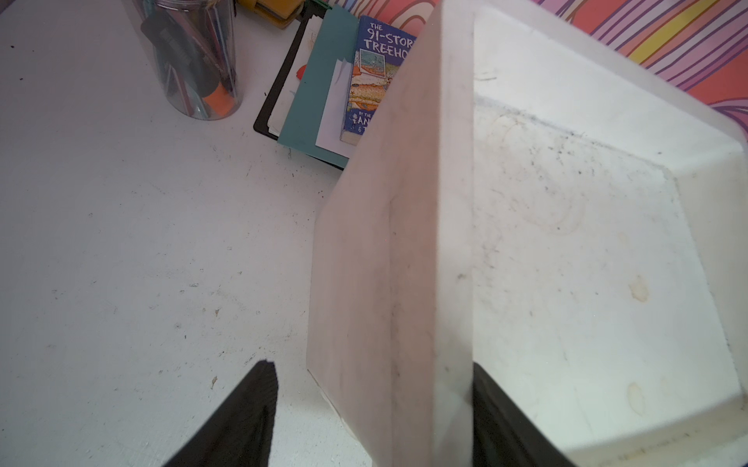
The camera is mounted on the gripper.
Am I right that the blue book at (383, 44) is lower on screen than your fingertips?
No.
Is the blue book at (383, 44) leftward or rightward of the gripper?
Right.
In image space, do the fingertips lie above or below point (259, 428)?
The fingertips appear above point (259, 428) in the picture.
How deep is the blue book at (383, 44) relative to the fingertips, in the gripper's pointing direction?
0.401m ahead.
